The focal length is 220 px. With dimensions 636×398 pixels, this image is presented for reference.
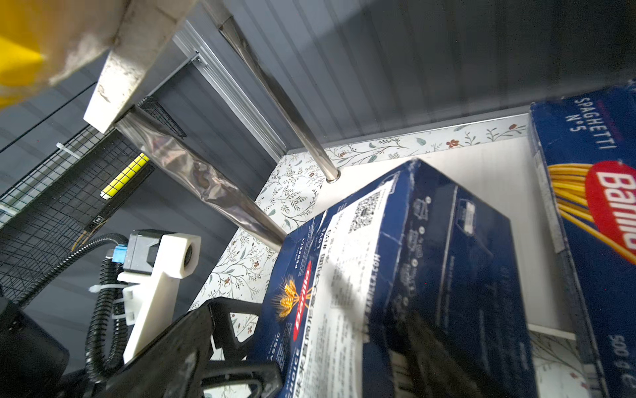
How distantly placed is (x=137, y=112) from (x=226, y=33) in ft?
0.444

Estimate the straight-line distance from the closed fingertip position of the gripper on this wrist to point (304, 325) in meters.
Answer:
0.041

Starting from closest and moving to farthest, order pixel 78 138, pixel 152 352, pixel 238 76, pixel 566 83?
pixel 152 352 → pixel 566 83 → pixel 78 138 → pixel 238 76

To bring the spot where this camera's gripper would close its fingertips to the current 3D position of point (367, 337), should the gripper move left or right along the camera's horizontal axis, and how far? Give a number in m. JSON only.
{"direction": "right", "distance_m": 0.023}

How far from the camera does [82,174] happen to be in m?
0.444

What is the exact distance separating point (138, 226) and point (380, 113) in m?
0.622

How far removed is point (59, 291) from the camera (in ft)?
1.443

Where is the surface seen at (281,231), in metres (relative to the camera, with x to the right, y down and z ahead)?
(-0.034, 0.047, 0.304)

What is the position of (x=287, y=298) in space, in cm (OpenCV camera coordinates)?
(-1.5, 7.8, 17.7)

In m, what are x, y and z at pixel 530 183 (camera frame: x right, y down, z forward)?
(0.230, -0.010, 0.228)

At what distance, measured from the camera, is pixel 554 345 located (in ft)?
0.660

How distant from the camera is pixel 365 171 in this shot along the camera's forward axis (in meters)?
0.382

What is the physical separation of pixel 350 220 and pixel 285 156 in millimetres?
628

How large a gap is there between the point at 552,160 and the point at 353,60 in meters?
0.361

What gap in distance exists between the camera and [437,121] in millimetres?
472

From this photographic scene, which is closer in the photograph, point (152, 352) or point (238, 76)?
point (152, 352)

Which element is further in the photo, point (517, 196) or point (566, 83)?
point (566, 83)

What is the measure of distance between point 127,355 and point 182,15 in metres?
0.208

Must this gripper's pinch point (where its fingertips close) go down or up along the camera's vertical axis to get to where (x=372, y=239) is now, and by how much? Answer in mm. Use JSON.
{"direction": "up", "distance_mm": 31}

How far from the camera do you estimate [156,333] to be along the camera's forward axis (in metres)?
0.179

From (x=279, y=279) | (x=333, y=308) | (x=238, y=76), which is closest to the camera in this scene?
(x=333, y=308)

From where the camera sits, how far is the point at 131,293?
178 millimetres

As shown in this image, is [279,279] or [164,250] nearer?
[164,250]

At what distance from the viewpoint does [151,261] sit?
0.173m

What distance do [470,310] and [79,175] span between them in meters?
0.630

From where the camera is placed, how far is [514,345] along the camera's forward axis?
0.107m

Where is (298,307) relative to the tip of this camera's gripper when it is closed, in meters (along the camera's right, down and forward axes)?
(-0.004, 0.021, 0.054)
